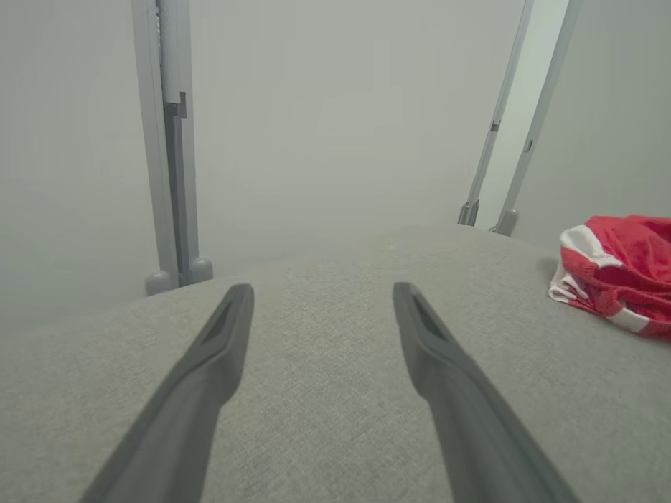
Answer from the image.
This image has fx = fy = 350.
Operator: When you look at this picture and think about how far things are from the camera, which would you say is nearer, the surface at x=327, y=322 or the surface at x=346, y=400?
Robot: The surface at x=346, y=400.
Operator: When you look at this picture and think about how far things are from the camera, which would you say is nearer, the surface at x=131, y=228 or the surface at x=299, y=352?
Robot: The surface at x=299, y=352.
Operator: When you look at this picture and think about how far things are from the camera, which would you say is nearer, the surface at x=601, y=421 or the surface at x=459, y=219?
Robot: The surface at x=601, y=421.
